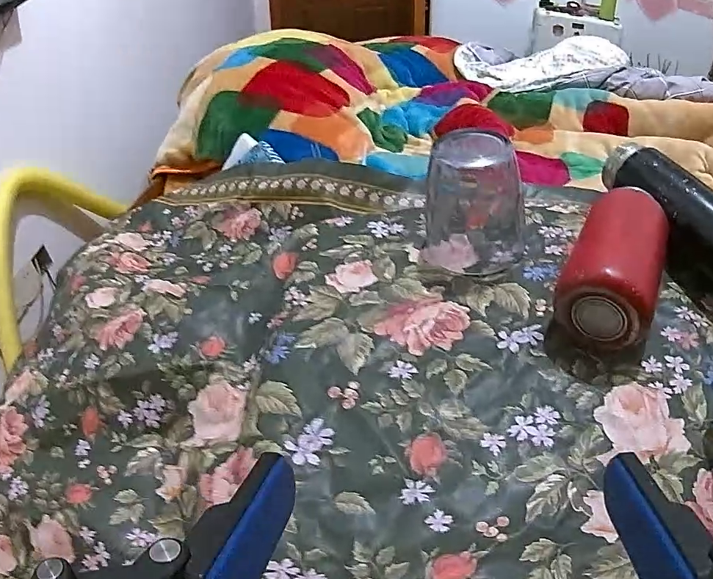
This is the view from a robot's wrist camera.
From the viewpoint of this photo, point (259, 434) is 230 mm away.
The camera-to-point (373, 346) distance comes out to 265 mm.
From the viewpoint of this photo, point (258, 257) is 361 mm away.
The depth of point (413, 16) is 1778 mm.
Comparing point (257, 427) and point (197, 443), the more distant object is point (197, 443).
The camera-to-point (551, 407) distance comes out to 214 mm.
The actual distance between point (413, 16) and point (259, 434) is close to 2052 mm.
